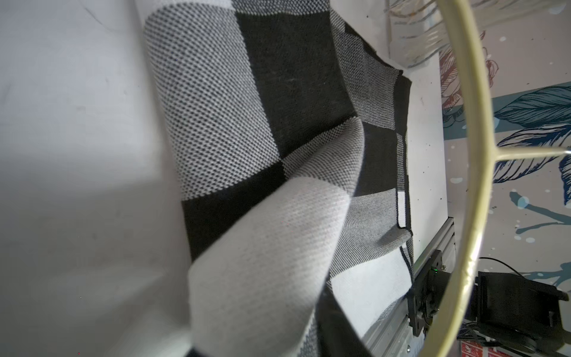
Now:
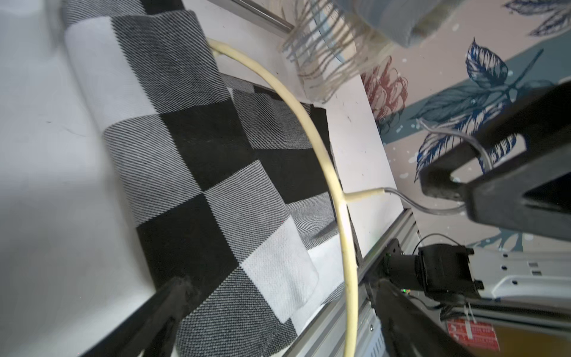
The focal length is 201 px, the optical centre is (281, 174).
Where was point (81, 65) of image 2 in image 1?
out of view
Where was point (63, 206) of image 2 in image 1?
[67, 143]
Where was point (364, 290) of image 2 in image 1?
[406, 305]
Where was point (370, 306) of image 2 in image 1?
[408, 324]
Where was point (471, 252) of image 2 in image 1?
[564, 297]
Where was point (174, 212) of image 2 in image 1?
[243, 188]
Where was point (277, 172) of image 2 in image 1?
hidden
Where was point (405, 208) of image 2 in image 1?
[449, 216]
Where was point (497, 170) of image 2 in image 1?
moved
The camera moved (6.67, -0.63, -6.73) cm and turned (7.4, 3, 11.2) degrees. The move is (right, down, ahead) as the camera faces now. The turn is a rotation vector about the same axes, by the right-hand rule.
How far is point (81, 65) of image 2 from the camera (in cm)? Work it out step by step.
Same point in image 1: out of view, so can't triangulate
Depth by eye ≈ 14.7 cm
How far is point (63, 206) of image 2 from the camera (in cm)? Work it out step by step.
Same point in image 1: (67, 143)
Lens distortion: small
With the camera's turn undone = (67, 143) rotated by (-7.4, -3, -11.2) degrees = (43, 214)
Shift in x = 43 - 63 = -20 px
Pixels from centre = 43 - 281 = -238 px
Depth = (focal length * move right - pixels from centre * move ahead) / shift = (201 * 6.67 - (-238) * (-6.73)) / (-20) = (1340.67 - 1601.74) / (-20) = -261.07 / (-20) = 13.1 cm
